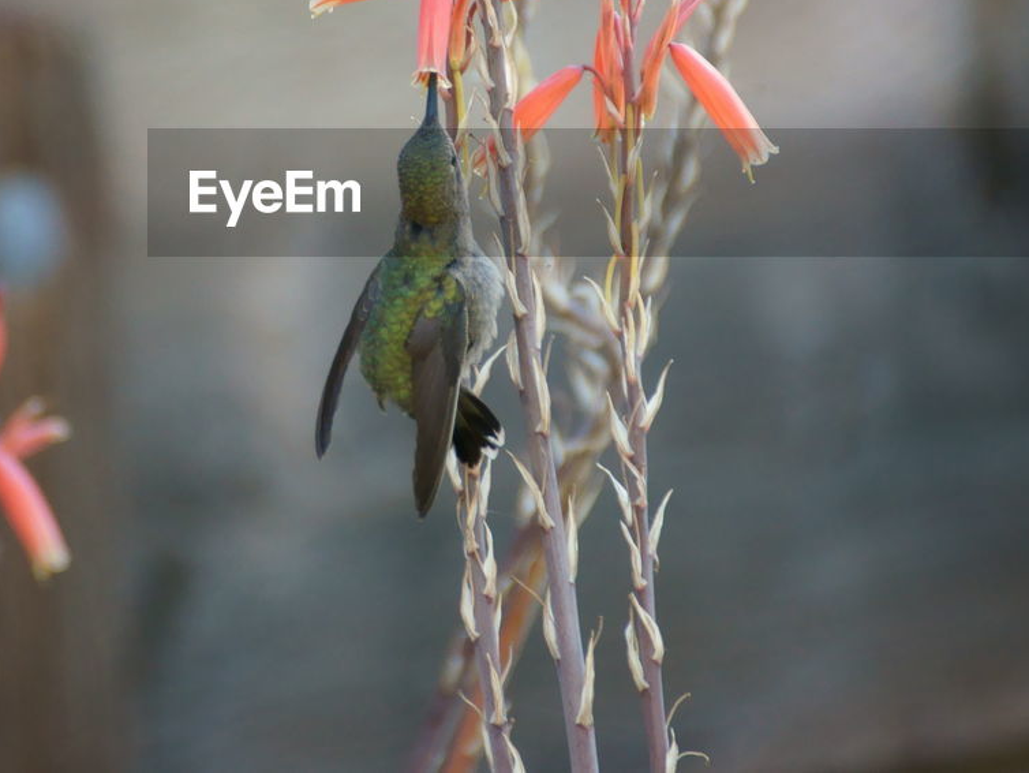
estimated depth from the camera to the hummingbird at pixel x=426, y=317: 52.4cm
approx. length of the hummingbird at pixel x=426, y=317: 9.0cm
